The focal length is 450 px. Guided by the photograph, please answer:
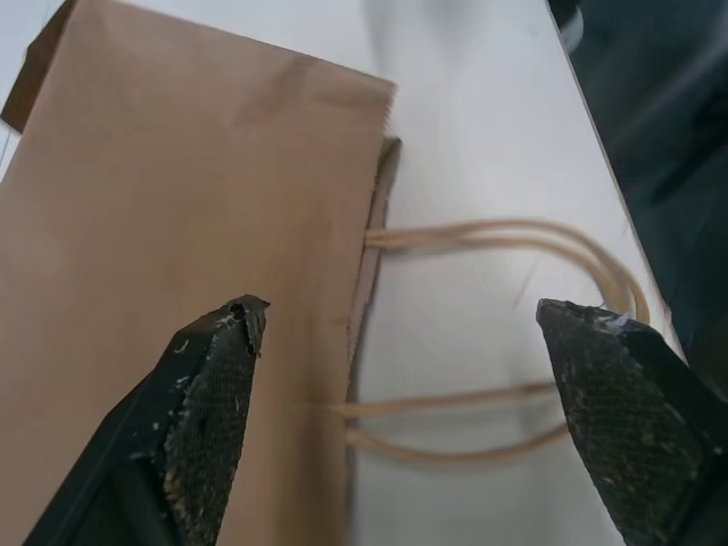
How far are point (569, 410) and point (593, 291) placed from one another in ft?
0.258

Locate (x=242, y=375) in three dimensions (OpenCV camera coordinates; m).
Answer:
(-0.024, 0.020, 0.090)

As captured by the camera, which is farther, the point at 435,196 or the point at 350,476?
the point at 435,196

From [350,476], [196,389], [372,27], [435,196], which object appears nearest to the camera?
[196,389]

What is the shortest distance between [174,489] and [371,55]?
8.86 inches

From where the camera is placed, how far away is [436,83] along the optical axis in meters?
0.213

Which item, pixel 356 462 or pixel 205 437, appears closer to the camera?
pixel 205 437

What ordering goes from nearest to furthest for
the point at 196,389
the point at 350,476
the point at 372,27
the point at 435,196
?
the point at 196,389
the point at 350,476
the point at 435,196
the point at 372,27

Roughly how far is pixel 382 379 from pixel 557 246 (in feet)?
0.267

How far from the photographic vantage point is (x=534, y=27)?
21.1cm

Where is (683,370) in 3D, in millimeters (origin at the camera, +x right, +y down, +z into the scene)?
(48, 14, 66)

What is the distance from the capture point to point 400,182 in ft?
0.631

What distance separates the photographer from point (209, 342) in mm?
75

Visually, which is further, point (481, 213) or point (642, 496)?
point (481, 213)

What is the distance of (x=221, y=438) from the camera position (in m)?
0.075

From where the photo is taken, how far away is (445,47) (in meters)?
0.221

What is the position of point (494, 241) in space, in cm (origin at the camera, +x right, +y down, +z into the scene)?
(5.0, -1.3, 17.3)

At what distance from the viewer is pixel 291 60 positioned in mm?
177

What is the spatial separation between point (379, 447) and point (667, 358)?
0.100m

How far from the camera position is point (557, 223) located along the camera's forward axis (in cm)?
17.2

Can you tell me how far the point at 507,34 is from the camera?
8.41 inches

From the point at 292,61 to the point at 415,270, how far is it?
3.78 inches
